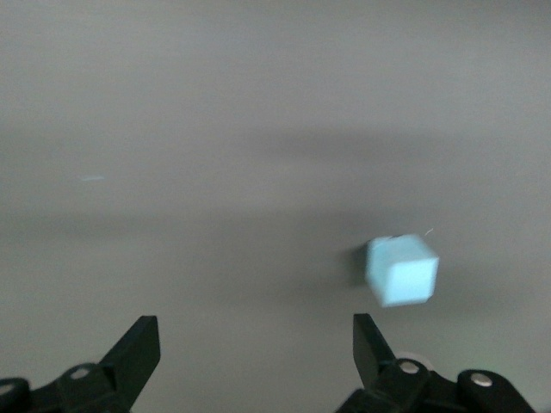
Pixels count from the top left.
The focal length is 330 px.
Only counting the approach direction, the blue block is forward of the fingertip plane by 22 cm.
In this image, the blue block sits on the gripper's right.
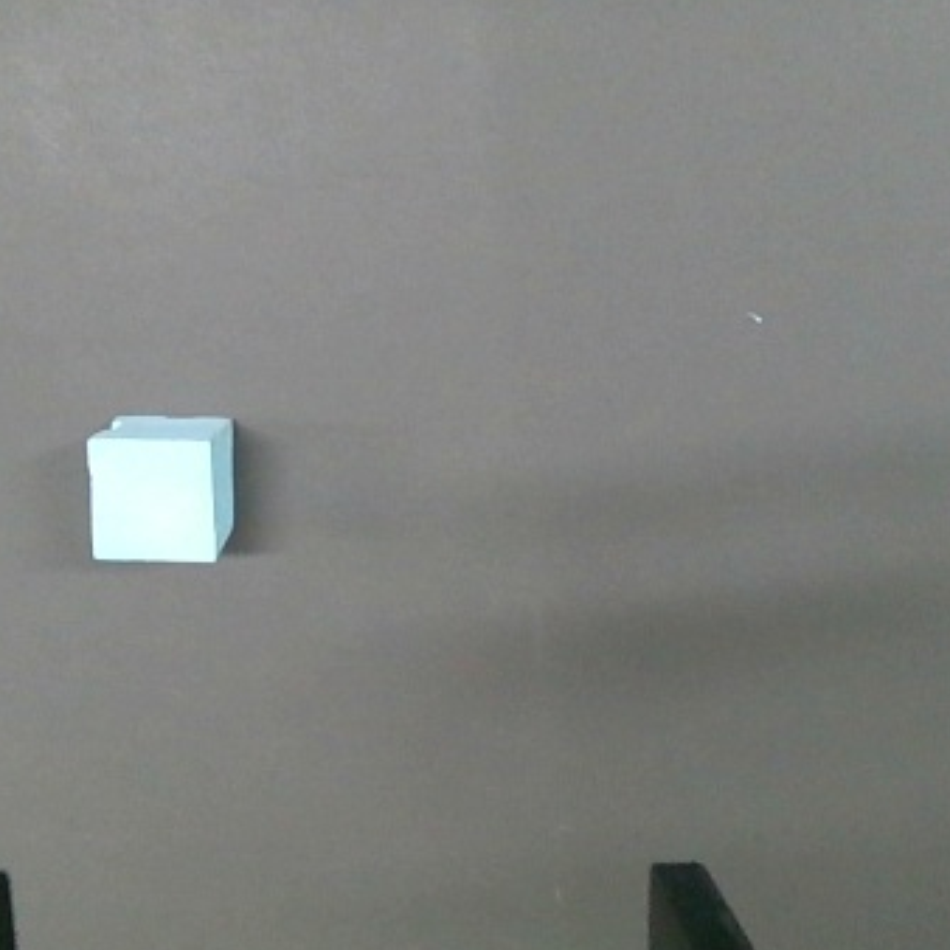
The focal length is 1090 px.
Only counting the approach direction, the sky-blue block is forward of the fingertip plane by 34 cm.
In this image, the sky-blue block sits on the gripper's left.
